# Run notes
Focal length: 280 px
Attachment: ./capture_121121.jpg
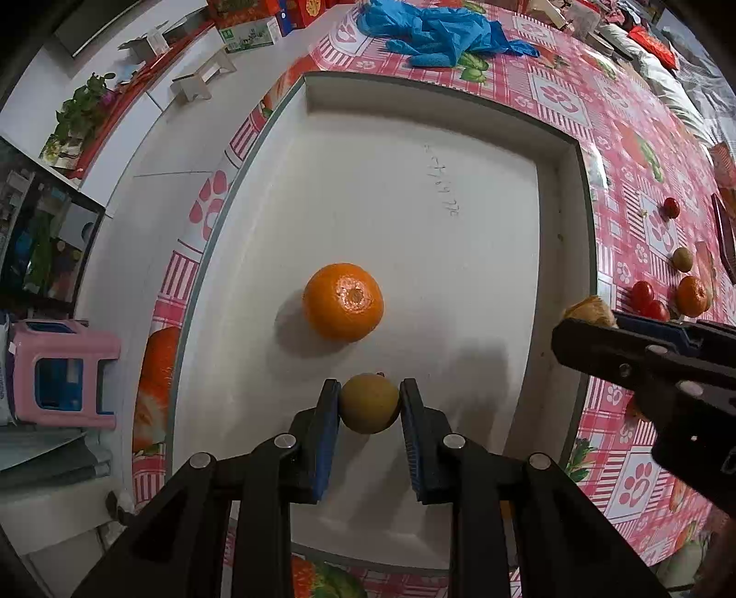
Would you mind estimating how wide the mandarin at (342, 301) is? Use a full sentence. The width of the mandarin at (342, 301) is 4 centimetres.
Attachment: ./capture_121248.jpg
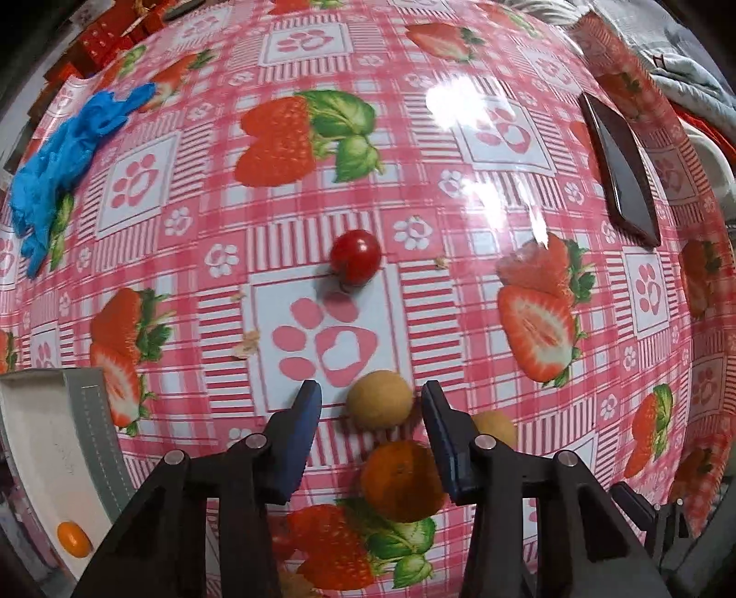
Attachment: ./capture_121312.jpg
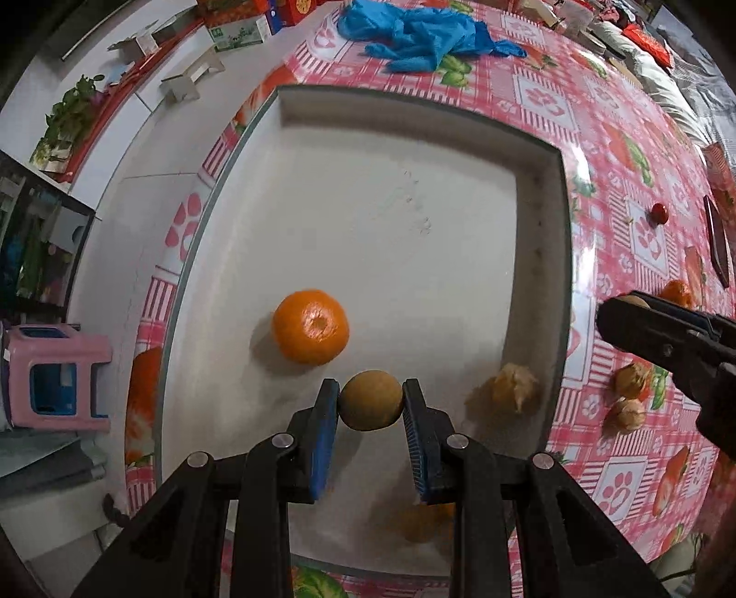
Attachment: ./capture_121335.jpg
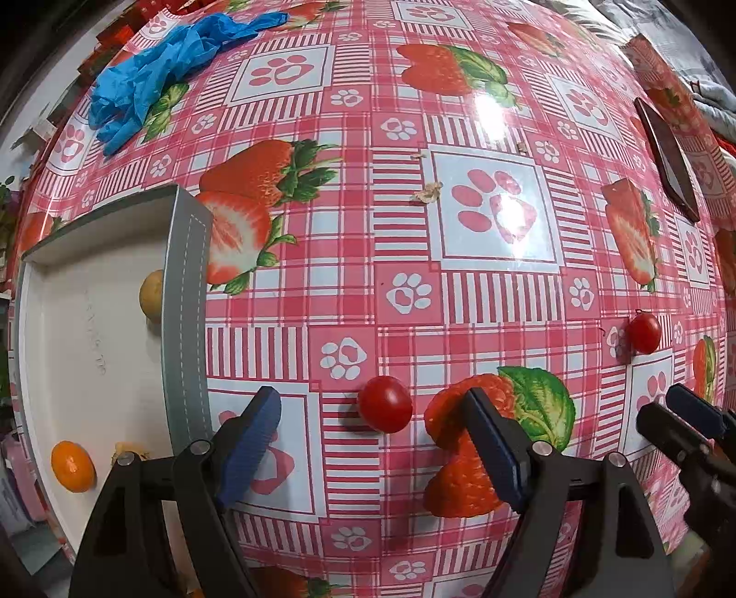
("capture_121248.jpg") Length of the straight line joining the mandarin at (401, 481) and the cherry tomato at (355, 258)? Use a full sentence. The actual distance between the mandarin at (401, 481) and the cherry tomato at (355, 258) is close to 9 centimetres.
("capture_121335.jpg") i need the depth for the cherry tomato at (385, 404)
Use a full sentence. The z-distance from the camera to the cherry tomato at (385, 404) is 10 centimetres.
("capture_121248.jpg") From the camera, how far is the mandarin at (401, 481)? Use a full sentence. Measured from the camera, the mandarin at (401, 481) is 10 centimetres away.
